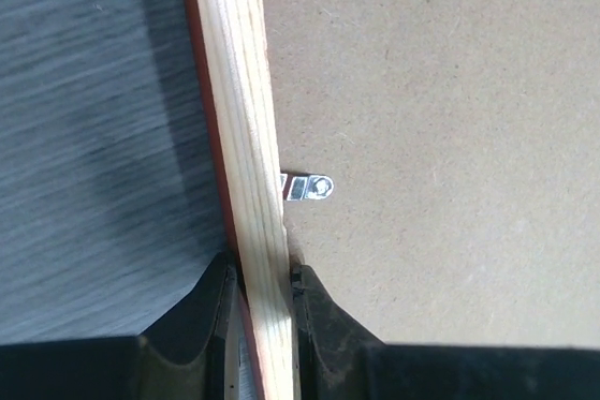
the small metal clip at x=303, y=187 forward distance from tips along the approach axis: 1.8 cm
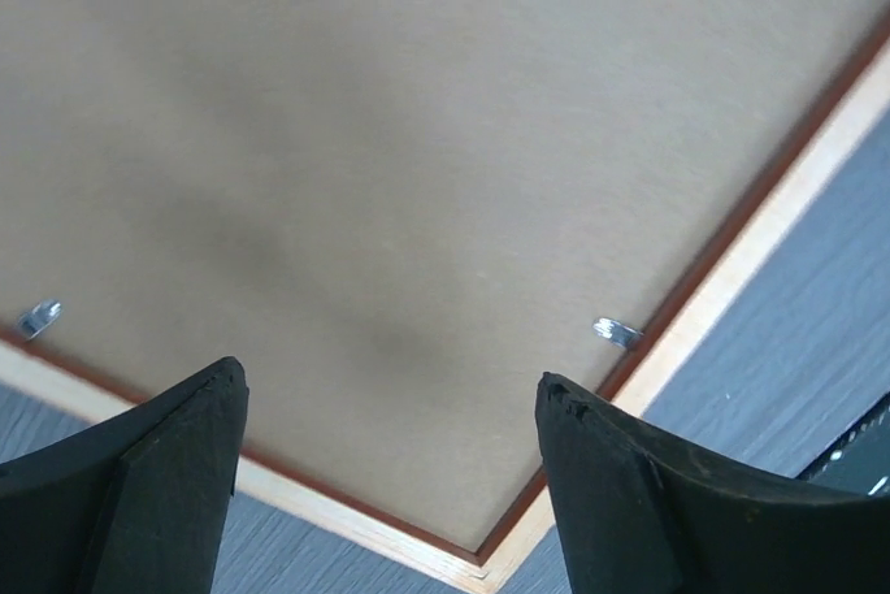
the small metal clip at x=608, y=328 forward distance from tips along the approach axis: 5.5 cm
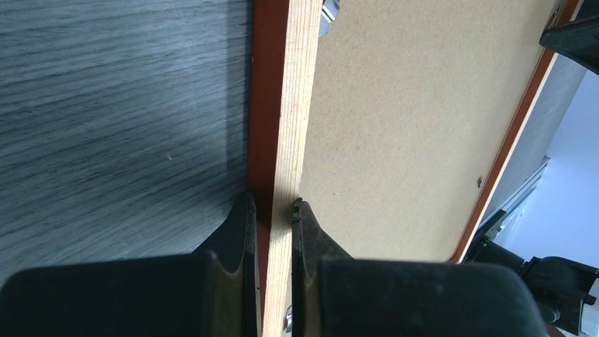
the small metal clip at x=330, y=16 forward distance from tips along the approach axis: 4.4 cm
